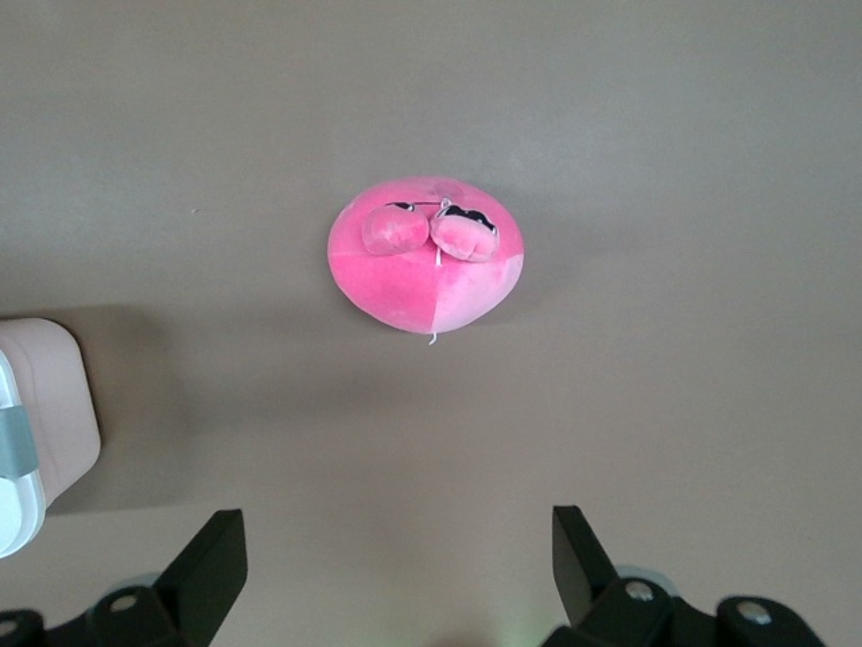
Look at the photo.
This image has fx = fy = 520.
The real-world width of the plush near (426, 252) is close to 16.2 centimetres.
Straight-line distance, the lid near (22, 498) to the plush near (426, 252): 44.2 centimetres.
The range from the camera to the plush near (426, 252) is 43.0 centimetres.
